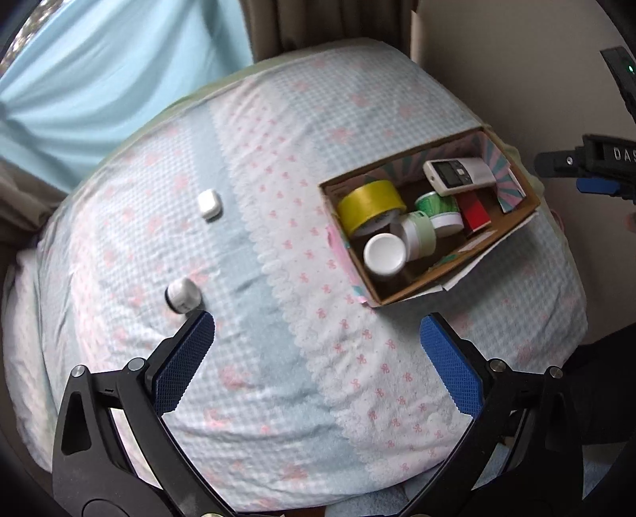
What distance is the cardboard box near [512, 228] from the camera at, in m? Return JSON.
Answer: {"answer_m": 0.27}
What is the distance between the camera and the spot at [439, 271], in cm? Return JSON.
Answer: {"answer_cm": 27}
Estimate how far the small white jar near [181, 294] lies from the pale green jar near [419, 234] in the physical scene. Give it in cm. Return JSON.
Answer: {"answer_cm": 37}
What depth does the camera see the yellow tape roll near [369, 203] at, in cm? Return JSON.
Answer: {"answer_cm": 30}
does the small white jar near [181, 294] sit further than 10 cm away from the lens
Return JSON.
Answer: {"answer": true}
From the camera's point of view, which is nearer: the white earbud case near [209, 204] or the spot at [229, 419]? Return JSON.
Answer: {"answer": "spot at [229, 419]"}
